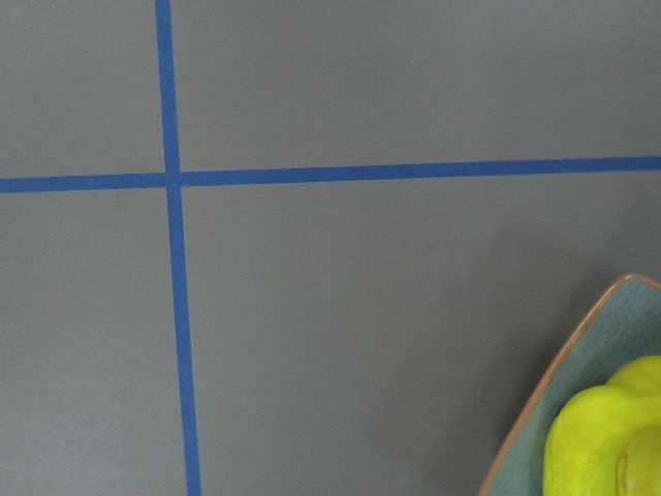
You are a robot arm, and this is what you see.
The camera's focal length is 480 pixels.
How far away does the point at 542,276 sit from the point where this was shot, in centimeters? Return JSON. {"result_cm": 34.3}
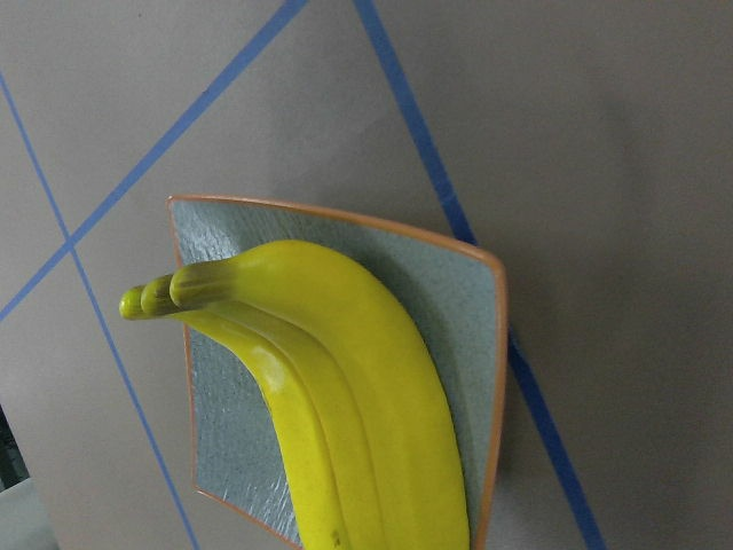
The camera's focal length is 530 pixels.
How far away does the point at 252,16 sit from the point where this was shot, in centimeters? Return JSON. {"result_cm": 32.0}
